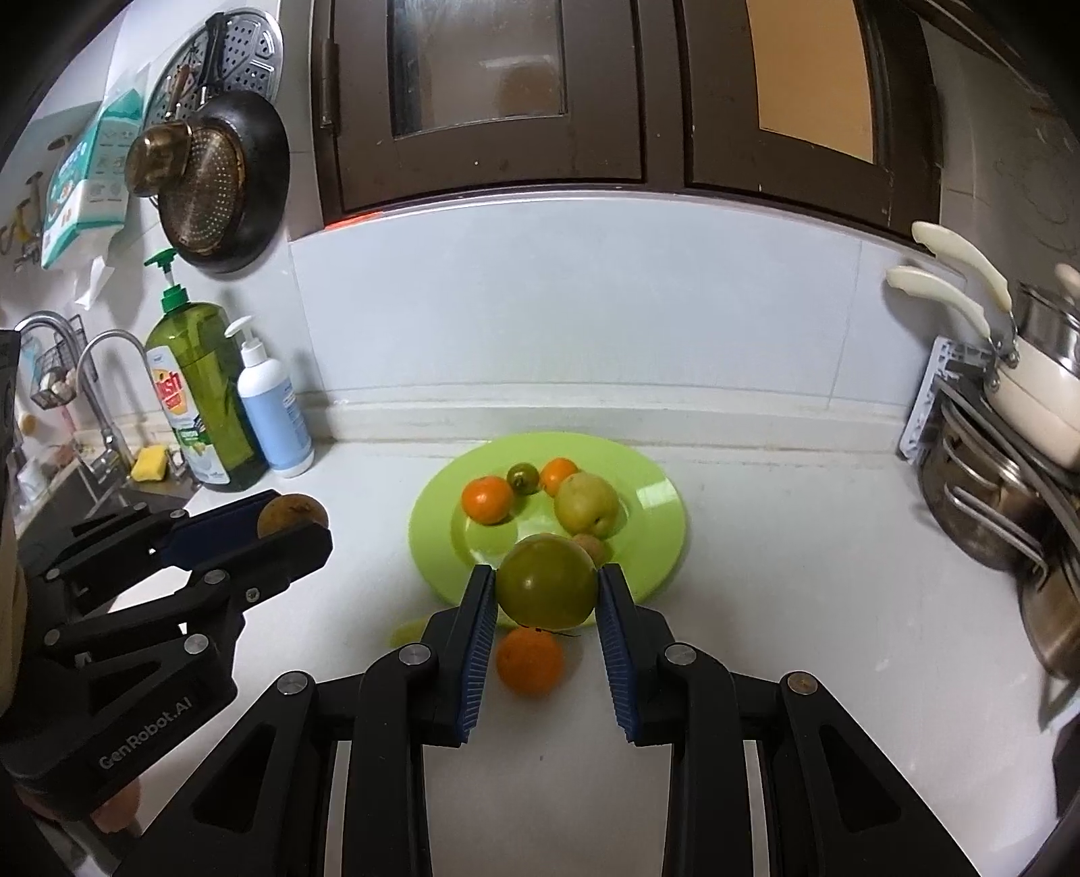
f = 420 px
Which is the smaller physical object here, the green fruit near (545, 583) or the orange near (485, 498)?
The green fruit
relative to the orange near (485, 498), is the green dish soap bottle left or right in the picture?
Left
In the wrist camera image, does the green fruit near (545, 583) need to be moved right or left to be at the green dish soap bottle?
Left
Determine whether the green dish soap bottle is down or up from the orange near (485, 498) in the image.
Up
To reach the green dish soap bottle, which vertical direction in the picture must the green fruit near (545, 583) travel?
Up
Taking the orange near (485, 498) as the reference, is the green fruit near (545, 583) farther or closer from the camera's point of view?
Closer
